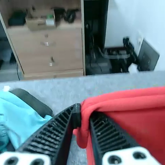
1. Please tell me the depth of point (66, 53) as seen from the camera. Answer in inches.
Depth: 49.9 in.
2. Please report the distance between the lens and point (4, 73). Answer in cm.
I'd say 154.1 cm.
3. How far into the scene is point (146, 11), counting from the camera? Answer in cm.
That's 108.7 cm.
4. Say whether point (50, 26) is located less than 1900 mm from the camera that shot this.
yes
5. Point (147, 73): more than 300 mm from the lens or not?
yes
